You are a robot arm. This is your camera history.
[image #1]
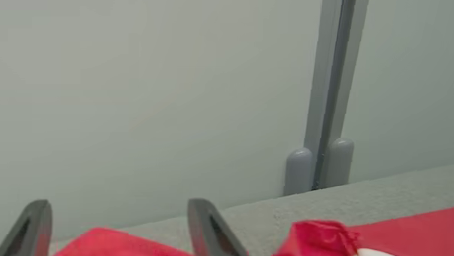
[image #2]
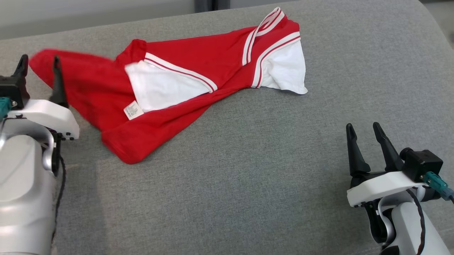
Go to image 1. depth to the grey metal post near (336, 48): 58.7 cm
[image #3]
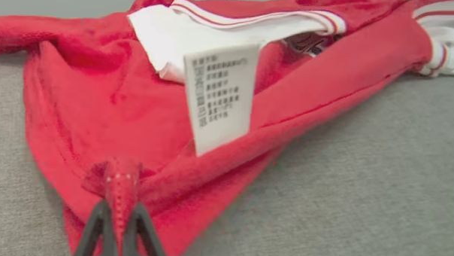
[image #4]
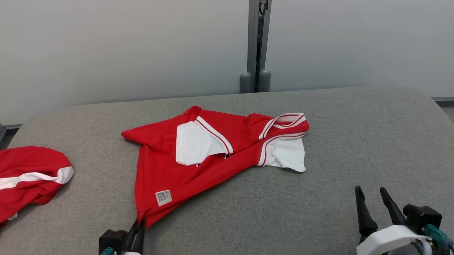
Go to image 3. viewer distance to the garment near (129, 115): 21.3 cm
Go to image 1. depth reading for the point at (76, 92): 45.7 cm
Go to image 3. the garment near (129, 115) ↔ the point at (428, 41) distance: 21.6 cm
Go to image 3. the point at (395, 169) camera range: 21.9 cm
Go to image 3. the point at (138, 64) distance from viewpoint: 24.7 cm
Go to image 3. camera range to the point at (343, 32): 29.1 cm
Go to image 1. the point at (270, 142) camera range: 60.8 cm
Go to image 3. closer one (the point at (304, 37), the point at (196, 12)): the point at (304, 37)
